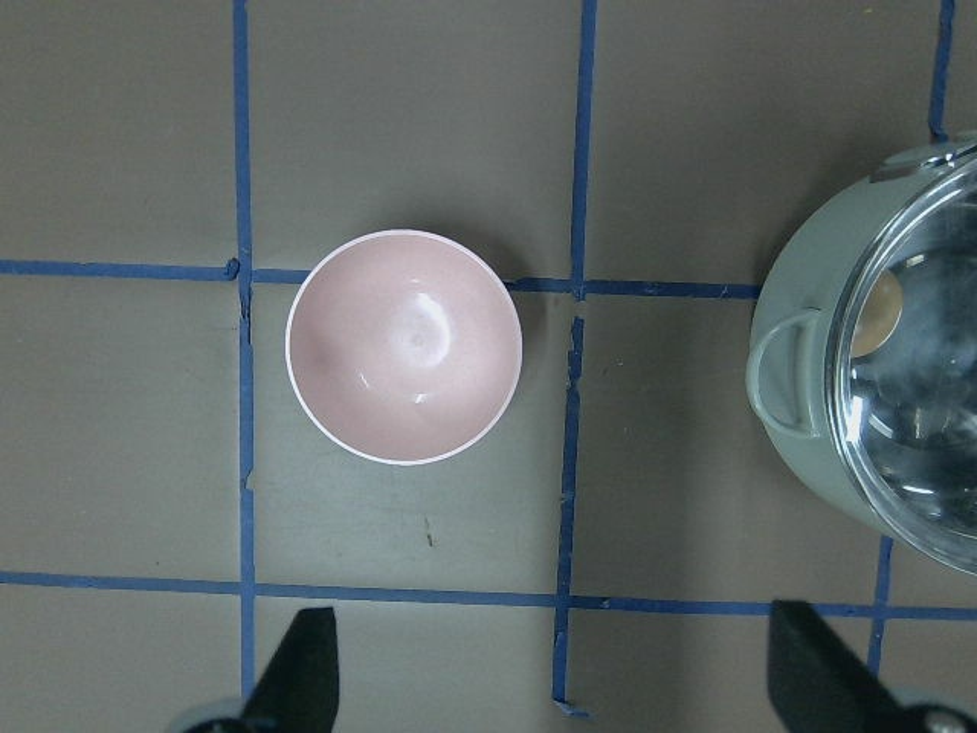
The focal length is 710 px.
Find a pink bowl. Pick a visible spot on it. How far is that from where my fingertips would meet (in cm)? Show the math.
Where the fingertips would meet: at (547, 623), depth ≈ 16.0 cm
Pink bowl: at (405, 335), depth ≈ 50.5 cm
Ahead = object depth − fingertip depth = 50.5 − 16.0 = 34.5 cm
Right of the fingertips ≈ -7.5 cm
Down from the fingertips ≈ -8.2 cm
Straight-line distance = √(ahead² + right² + down²) = √(34.5² + (-7.5)² + (-8.2)²) = 36.2 cm
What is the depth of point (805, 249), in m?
0.447
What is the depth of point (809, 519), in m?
0.527
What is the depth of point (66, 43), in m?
0.489
